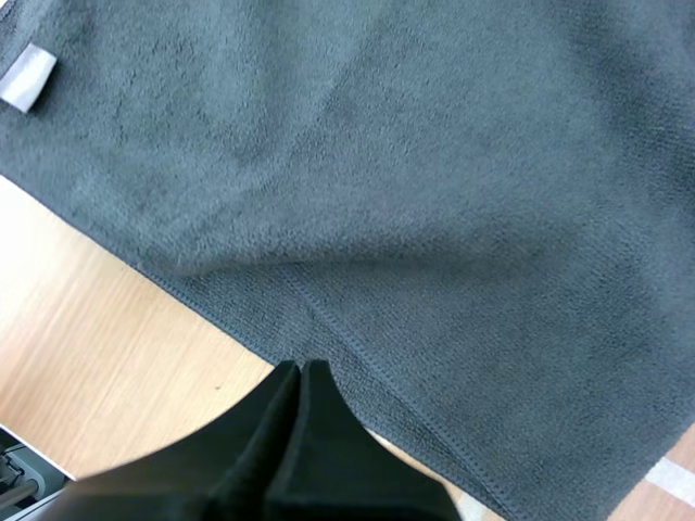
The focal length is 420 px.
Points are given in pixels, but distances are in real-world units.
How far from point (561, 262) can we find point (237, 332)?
5.98 inches

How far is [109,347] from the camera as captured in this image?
0.206 metres

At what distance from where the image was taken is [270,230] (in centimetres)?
20.2

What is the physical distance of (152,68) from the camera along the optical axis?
8.48 inches

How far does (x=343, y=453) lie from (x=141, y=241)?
0.175 metres

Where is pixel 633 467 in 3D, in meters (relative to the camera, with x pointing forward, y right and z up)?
(0.175, 0.119, -0.085)

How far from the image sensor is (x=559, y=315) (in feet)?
0.604

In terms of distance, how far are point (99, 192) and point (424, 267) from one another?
0.165 meters

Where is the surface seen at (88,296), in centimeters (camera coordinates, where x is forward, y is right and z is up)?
(20.9, -13.1, -1.6)

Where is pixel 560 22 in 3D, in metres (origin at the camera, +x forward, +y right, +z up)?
(0.196, 0.099, 0.114)

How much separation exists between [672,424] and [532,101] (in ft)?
0.504

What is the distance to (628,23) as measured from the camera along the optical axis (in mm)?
193

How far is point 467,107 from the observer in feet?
0.648

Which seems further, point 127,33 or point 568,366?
point 127,33

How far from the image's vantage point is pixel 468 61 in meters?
0.200

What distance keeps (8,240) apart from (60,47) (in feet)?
0.345

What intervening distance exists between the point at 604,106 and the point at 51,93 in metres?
0.274

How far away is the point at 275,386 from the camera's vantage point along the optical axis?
0.316 ft

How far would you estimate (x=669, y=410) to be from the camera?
0.176 m

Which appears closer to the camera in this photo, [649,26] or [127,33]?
[649,26]
